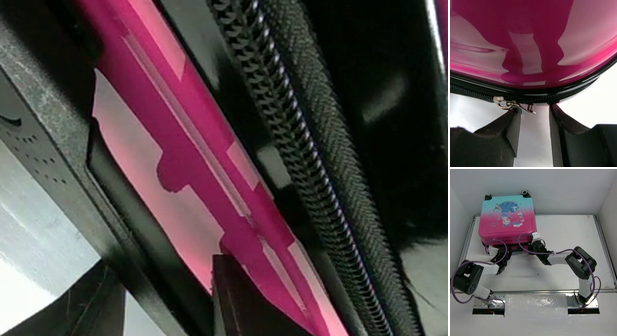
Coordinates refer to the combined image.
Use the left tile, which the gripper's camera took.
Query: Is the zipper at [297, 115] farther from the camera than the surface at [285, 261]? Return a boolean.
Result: False
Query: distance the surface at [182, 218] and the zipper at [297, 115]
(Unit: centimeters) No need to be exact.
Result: Approximately 4 cm.
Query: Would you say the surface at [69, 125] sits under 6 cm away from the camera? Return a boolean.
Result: False
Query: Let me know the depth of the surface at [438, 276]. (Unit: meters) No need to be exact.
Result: Approximately 0.13 m.
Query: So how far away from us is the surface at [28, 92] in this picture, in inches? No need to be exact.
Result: Approximately 4 in.
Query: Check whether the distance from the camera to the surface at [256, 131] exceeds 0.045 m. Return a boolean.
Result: True
